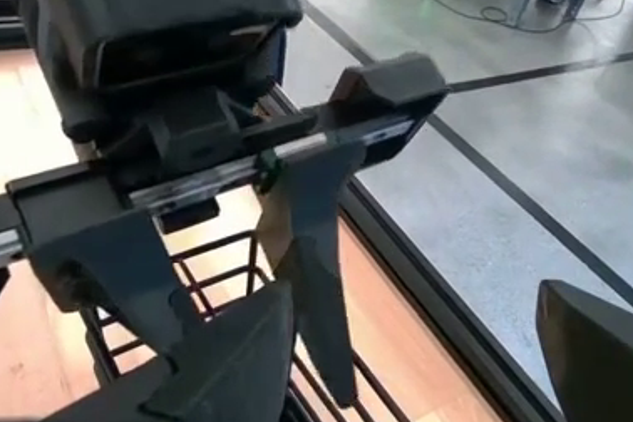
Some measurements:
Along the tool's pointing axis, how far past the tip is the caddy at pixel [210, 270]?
Approx. 20.3 centimetres.
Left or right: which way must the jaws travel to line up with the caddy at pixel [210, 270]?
The answer is left.
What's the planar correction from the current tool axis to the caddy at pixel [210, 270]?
Shift 11.0 centimetres to the left and 9.5 centimetres down.
